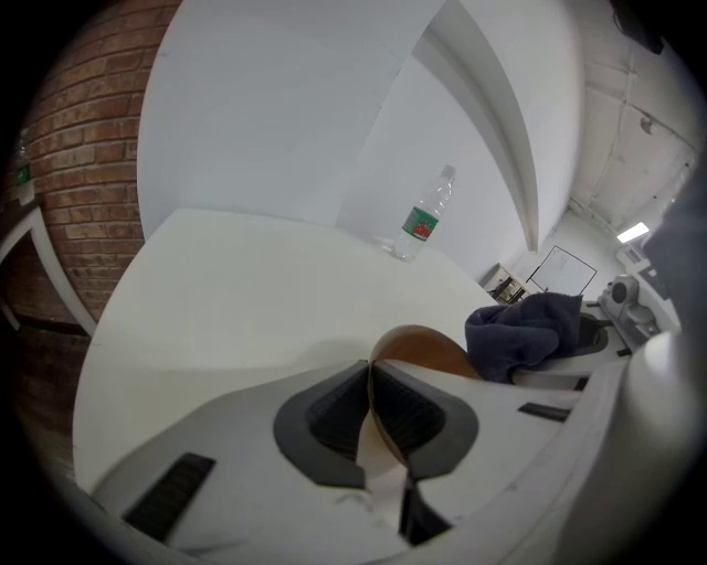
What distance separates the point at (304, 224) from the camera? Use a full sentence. The point at (304, 224) has a depth from the camera of 33.9 centimetres.
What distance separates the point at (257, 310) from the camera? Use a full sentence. The point at (257, 310) has a depth from the camera of 15.2 centimetres.
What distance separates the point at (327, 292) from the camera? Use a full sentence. The point at (327, 292) has a depth from the camera of 21.4 centimetres.
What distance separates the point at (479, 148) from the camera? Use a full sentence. The point at (479, 148) has a depth from the camera of 58.9 centimetres.
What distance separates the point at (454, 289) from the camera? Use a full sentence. The point at (454, 289) has a depth from the camera of 41.0 centimetres.
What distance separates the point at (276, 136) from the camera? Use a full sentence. The point at (276, 136) has a depth from the camera of 20.8 centimetres.
